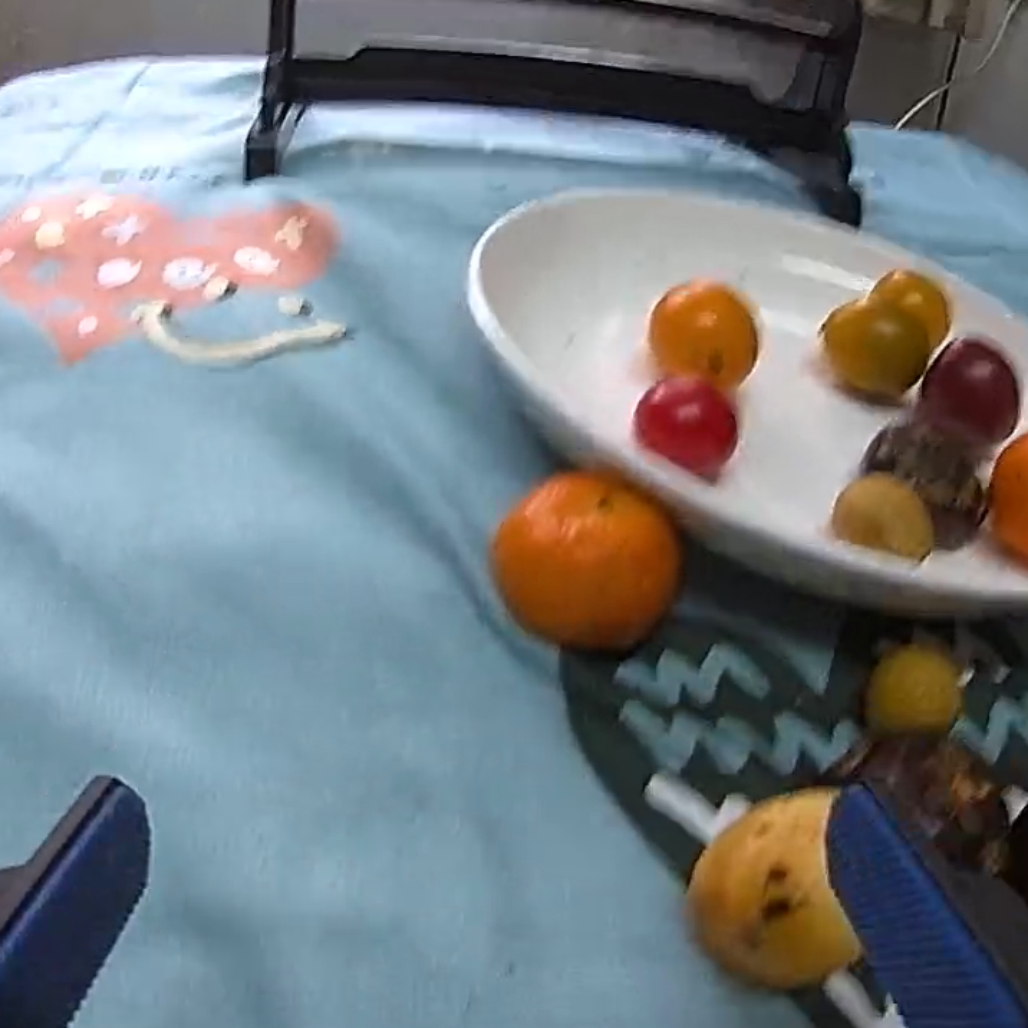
Starting at the camera, which would the arm touch after the shorter straight move, the small yellow fruit at (767, 918) or the red tomato at (687, 418)?
[A] the small yellow fruit
[B] the red tomato
=> [A]
If the image is covered over from the top downward, is the small yellow fruit at (767, 918) hidden before the orange fruit at (583, 554)?
[A] yes
[B] no
=> [B]
When pixel columns are numbered from the left, which object has the smaller column index, the small yellow fruit at (767, 918) or the orange fruit at (583, 554)?
[A] the small yellow fruit
[B] the orange fruit
=> [B]
If a zoomed-in crop is centered on the small yellow fruit at (767, 918) and I want it on the orange fruit at (583, 554) instead, which way do I slide the crop, left or right?
[A] right
[B] left
=> [B]
Sliding the red tomato at (687, 418) straight sideways out of the frame, which way is the longer trip, right or left?
[A] left
[B] right
=> [A]
With image rows numbered from the top starting at zero, is the row number of the small yellow fruit at (767, 918) smaller than that of the orange fruit at (583, 554)?
[A] no
[B] yes
=> [A]
